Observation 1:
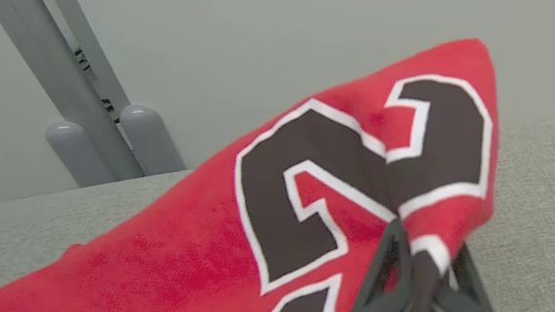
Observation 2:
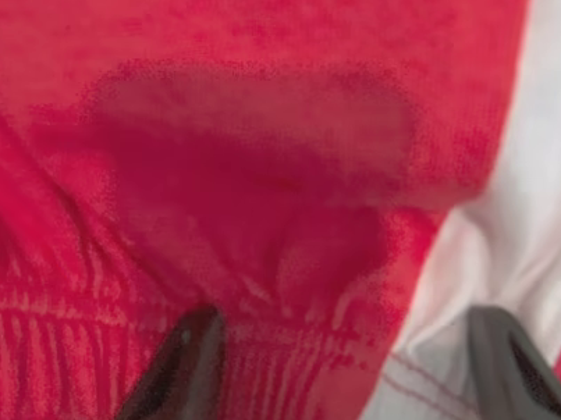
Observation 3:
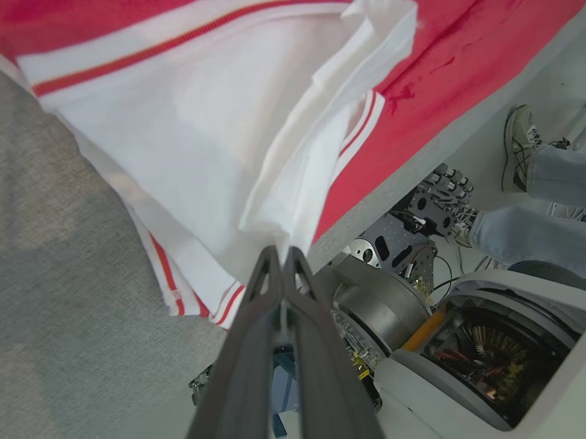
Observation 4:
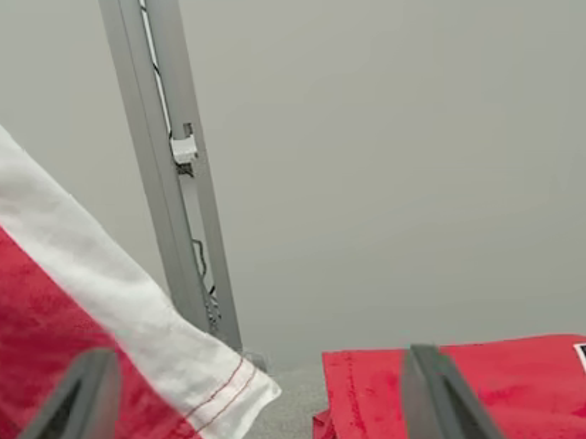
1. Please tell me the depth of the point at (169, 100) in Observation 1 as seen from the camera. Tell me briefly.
58.4 centimetres, roughly.
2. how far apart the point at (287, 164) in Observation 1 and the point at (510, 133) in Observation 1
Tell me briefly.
roughly 19.9 centimetres
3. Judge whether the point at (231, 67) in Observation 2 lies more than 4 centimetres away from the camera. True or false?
true
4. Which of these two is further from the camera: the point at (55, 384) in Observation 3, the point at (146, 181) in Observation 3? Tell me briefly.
Farther: the point at (55, 384) in Observation 3
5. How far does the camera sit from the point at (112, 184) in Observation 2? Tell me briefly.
About 10.1 centimetres.
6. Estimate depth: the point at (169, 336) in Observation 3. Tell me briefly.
18.3 centimetres.
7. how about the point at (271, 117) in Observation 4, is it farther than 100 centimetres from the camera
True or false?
false
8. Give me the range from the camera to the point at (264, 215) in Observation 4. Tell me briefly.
That's 74.0 centimetres.
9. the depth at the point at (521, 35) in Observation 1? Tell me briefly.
Estimated at 51.4 centimetres.
